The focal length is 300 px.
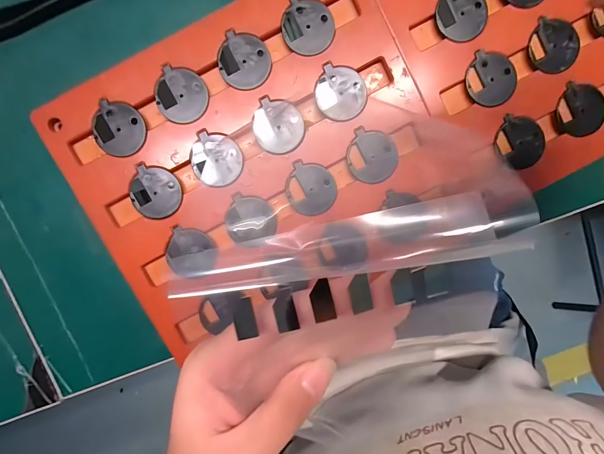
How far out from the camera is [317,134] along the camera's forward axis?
0.174 m

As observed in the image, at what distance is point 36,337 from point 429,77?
0.286 m

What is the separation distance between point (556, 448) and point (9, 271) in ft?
1.008

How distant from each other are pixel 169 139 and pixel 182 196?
0.033 m

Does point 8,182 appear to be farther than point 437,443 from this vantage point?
Yes

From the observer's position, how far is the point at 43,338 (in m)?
0.189

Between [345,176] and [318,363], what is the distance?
0.104 meters

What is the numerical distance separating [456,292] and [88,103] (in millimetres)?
336

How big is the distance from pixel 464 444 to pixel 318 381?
90 mm

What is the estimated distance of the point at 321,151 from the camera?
0.575 feet

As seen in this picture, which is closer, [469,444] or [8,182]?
[469,444]

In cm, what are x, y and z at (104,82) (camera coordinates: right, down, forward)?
(-11.0, -8.1, 16.7)

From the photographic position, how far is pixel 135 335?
213 millimetres

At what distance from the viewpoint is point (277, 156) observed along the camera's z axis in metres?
0.174

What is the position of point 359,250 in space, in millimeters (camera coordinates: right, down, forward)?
(35, 14, 182)

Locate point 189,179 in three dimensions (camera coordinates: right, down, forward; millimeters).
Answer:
(-66, -28, 176)

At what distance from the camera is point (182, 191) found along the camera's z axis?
17.6 centimetres

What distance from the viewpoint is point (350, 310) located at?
106 millimetres

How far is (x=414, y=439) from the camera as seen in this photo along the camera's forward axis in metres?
0.164

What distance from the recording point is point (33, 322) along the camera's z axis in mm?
187
